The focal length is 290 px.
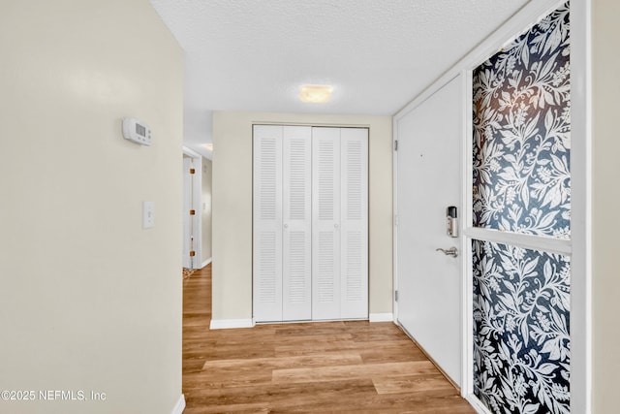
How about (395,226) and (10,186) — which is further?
(395,226)

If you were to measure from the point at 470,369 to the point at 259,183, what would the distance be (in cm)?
231

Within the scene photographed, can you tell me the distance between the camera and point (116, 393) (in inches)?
44.0

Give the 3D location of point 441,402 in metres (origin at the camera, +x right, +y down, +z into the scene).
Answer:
(0.83, 1.24, 1.83)

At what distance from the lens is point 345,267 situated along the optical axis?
3105 millimetres

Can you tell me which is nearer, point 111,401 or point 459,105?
point 111,401

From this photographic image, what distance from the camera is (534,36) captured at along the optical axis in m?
1.38

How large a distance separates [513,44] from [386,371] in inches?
87.9

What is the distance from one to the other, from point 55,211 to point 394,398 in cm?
205

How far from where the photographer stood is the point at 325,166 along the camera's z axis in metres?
3.07

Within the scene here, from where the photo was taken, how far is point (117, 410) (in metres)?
1.12

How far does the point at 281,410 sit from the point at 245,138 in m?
2.34

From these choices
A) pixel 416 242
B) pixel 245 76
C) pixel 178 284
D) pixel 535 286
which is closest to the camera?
pixel 535 286

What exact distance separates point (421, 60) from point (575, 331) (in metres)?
1.67

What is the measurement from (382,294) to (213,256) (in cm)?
181

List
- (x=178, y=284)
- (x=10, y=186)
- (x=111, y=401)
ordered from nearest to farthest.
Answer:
(x=10, y=186) → (x=111, y=401) → (x=178, y=284)

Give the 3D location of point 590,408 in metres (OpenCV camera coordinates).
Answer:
(1.05, 0.75, 1.08)

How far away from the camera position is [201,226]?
210 inches

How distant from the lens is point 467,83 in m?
1.85

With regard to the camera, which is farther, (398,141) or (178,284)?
(398,141)

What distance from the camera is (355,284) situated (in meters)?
3.12

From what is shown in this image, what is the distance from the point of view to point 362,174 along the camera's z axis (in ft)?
10.2

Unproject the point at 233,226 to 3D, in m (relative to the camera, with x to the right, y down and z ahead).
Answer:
(-0.78, 0.20, 2.97)
